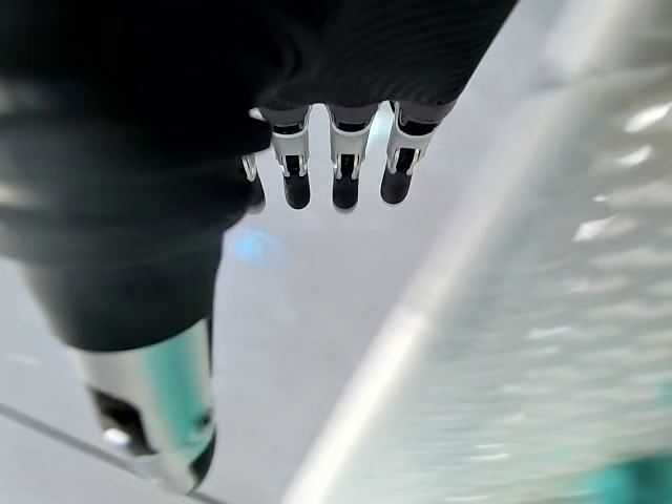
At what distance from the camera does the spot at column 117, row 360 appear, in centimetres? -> 6.7 cm
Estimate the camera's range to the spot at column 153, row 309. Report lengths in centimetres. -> 6.8 cm
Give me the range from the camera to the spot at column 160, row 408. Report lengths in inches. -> 3.2 in
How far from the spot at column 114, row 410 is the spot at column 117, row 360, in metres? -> 0.019 m
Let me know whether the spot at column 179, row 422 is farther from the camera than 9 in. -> No
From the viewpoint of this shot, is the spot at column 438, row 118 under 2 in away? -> No
